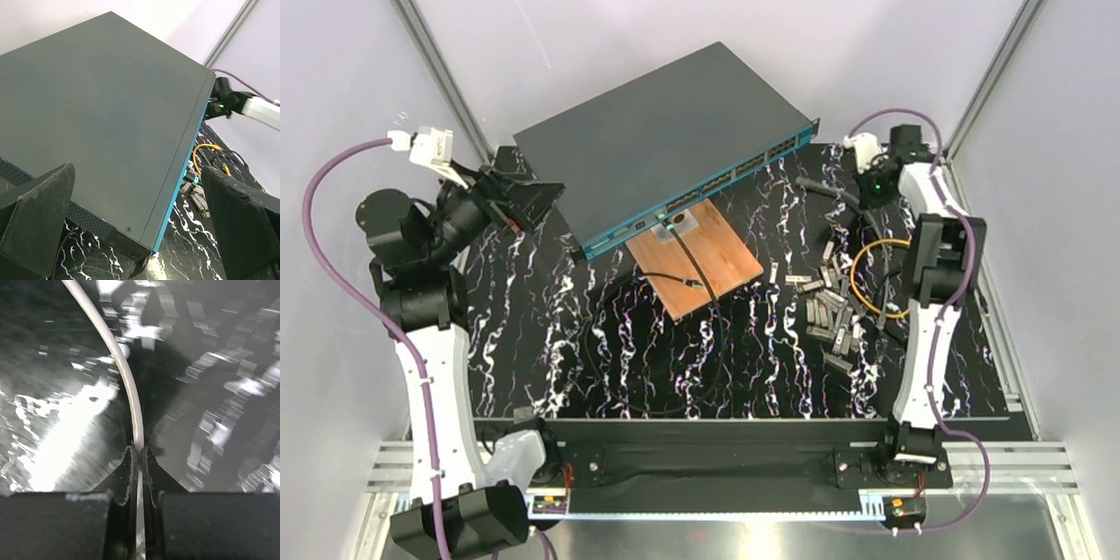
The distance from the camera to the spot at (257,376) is 16 cm.
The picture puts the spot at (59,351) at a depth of 15 cm.
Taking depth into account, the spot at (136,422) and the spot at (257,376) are 9 cm apart.
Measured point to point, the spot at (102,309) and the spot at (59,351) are 4 cm apart.
